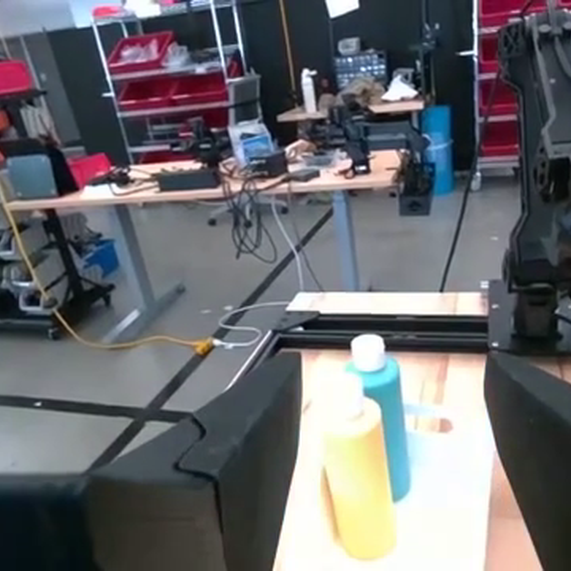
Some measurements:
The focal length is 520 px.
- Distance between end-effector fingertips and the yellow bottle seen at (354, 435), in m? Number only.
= 0.271
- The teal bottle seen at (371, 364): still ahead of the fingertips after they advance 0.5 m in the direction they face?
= No.
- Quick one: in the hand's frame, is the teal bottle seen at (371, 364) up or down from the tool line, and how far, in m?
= down by 0.148
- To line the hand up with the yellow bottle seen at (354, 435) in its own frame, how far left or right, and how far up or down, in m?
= left by 0.008; down by 0.167
